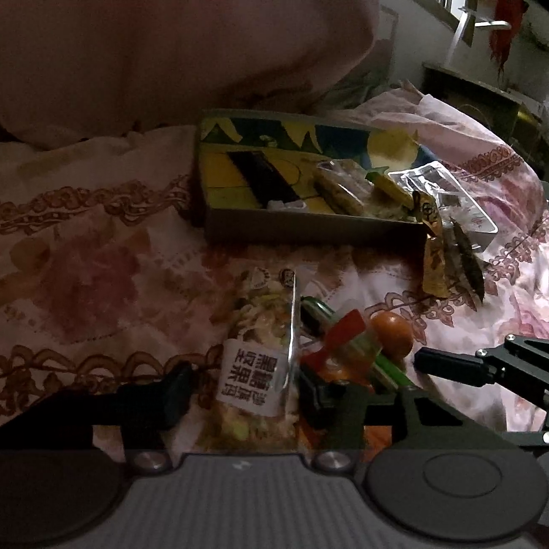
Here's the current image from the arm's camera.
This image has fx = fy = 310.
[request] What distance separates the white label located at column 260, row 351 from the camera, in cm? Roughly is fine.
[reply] 14 cm
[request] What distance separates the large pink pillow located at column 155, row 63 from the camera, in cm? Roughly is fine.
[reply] 43 cm
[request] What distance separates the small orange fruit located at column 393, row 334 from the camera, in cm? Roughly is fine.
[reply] 18 cm
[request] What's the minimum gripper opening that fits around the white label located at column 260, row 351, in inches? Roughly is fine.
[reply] 1 in
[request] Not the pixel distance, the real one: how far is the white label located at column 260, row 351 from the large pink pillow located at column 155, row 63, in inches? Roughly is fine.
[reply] 22 in
